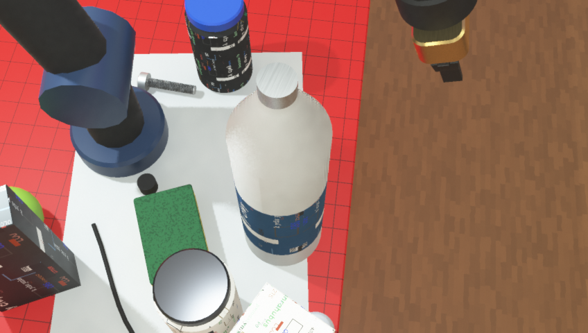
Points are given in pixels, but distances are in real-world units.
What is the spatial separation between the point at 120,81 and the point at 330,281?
1.010ft

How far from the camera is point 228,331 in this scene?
0.641 m

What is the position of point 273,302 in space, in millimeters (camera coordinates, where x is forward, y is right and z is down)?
(521, -16, 107)

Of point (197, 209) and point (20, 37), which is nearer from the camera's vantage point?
point (20, 37)

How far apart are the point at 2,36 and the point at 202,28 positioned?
0.324 metres

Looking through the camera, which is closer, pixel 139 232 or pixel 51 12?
pixel 51 12

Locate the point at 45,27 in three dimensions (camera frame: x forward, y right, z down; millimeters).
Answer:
(561, -212, -118)

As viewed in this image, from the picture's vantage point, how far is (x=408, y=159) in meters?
1.459

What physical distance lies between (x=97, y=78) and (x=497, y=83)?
114.1 centimetres

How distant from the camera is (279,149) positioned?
0.505 meters

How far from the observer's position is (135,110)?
732 millimetres

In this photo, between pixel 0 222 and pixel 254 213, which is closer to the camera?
pixel 0 222

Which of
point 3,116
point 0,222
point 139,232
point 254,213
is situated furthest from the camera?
point 3,116

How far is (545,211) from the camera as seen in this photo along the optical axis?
140.6 cm

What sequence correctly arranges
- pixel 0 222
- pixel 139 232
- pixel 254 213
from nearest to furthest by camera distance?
pixel 0 222, pixel 254 213, pixel 139 232

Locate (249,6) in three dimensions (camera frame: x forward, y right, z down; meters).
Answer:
(0.888, -0.060, -0.215)

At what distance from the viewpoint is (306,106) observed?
0.503 meters

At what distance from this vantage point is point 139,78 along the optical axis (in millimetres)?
812

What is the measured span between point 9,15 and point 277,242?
1.045 ft

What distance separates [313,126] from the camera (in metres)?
0.513

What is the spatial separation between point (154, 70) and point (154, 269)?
0.276 meters

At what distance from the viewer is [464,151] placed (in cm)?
146.7

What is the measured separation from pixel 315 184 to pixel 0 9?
0.295 meters
